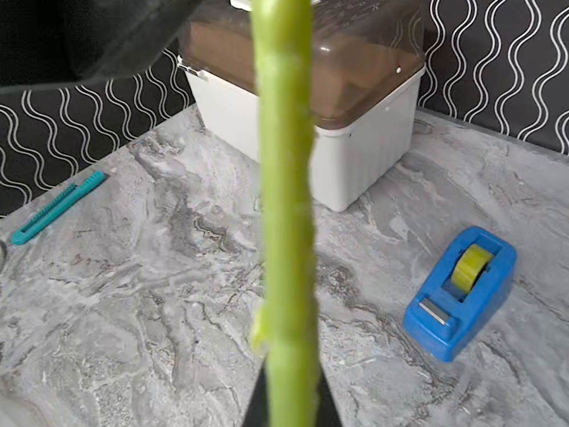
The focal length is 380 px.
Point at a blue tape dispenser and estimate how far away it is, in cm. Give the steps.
Pixel: (459, 299)
Opposite edges: (424, 347), (501, 239)
Size in pixels = √((501 - 424)² + (347 - 239)²) = 133 px
Physical size ≈ 12.5 cm
Depth = focal length · physical size / size in pixels = 380 · 12.5 / 133 = 35.7 cm
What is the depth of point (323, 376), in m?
0.079
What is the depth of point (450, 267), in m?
0.375
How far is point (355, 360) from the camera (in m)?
0.357
